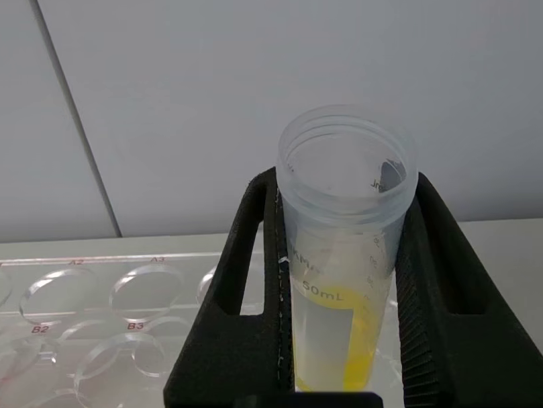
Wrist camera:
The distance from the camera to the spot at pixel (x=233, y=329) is 3.2 inches.
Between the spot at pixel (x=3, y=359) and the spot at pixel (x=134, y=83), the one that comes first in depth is the spot at pixel (x=3, y=359).
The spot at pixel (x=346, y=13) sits 9.7 inches from the camera.
